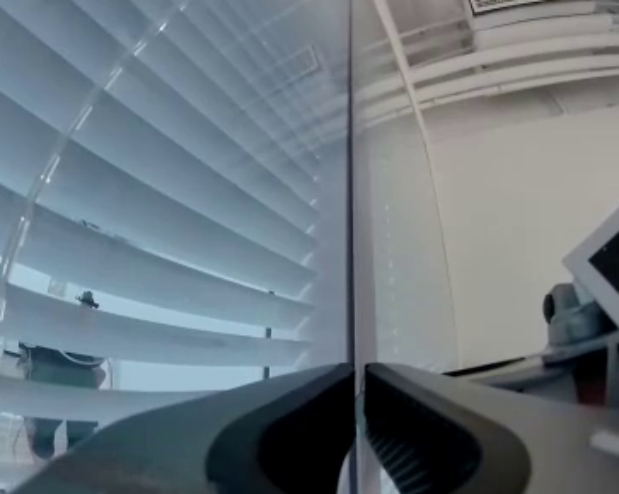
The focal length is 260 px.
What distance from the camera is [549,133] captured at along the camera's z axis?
1237 mm

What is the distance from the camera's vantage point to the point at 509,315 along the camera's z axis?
1097mm

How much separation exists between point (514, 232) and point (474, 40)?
4.201 feet

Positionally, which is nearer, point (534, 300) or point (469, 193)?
point (534, 300)

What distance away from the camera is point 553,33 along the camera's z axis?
85.4cm

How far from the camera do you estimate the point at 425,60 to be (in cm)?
161.4

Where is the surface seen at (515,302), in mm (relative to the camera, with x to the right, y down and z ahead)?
(1083, 323, 1099)

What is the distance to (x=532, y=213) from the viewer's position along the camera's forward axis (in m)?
1.182

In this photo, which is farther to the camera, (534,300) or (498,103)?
(498,103)

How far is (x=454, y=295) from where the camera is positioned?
127.0cm

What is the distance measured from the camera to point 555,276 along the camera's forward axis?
3.361ft

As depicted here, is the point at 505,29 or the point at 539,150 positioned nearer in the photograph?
the point at 505,29

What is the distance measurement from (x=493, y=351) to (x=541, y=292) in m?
0.423

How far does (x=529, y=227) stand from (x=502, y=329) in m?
0.631

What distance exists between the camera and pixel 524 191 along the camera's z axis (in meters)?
1.245

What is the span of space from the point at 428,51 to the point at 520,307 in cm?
196.3

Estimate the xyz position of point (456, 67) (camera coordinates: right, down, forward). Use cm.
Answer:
(89.0, -113.4, 121.6)
